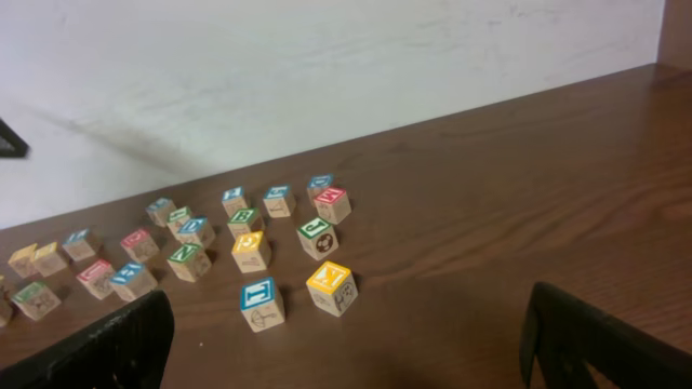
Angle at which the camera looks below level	31 deg
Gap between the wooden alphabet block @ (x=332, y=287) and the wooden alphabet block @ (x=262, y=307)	24 mm
